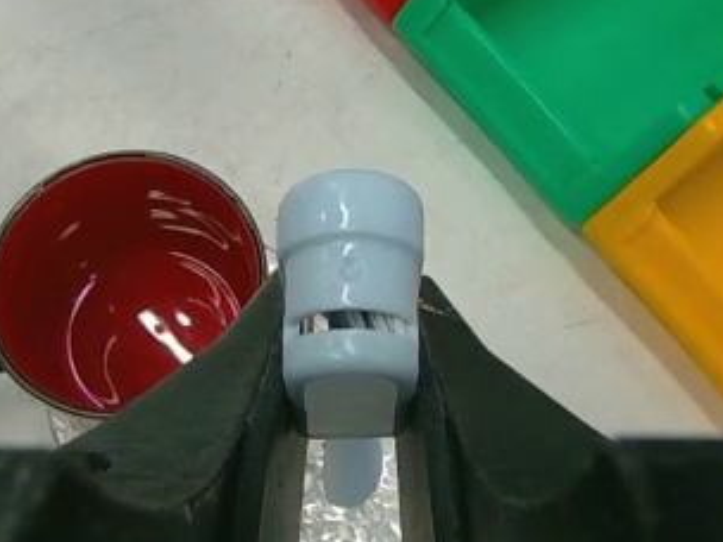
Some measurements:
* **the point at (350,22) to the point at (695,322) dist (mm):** 204
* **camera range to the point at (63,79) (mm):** 414
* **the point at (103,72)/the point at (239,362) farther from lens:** point at (103,72)
